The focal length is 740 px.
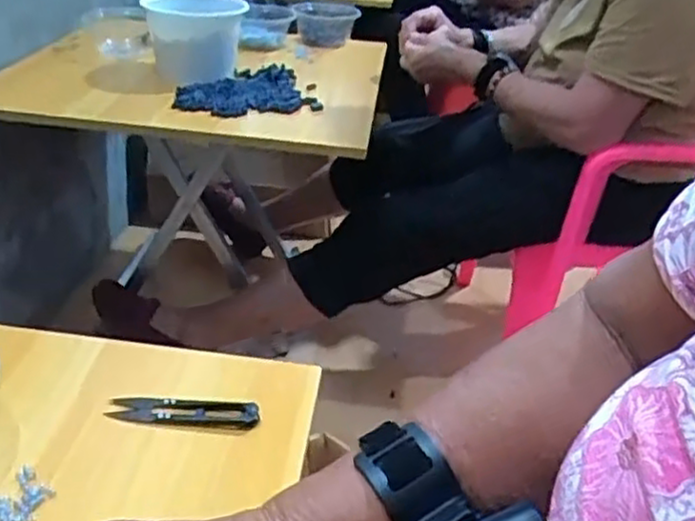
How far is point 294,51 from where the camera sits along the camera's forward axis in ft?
4.575

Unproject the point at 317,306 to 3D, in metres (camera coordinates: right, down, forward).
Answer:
(-0.050, 0.076, 1.232)

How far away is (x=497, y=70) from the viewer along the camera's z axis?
3.685ft

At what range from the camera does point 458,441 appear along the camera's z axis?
34.5cm

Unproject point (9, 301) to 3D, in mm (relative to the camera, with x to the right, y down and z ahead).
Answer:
(-515, 63, 1103)

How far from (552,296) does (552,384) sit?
868mm

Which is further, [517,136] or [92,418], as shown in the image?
[517,136]

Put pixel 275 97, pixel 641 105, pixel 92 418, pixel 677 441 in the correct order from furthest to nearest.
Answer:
pixel 275 97 > pixel 641 105 > pixel 92 418 > pixel 677 441

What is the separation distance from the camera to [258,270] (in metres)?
1.569

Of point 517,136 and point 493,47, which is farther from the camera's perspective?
point 493,47

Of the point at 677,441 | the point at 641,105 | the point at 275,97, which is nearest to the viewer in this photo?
the point at 677,441

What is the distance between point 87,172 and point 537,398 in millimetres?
1331

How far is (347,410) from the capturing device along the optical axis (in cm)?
124.2

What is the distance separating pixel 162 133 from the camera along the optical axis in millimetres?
1010

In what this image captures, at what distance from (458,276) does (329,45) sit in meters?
0.582

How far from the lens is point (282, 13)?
1393mm

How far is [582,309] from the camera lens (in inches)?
14.71

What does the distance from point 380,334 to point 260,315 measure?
372mm

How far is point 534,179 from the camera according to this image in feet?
3.495

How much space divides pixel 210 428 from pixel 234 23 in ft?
2.837

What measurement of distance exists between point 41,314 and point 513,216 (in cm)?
74.5

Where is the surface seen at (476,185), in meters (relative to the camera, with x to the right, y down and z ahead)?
(0.192, -0.113, 1.117)

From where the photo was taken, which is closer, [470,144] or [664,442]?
[664,442]
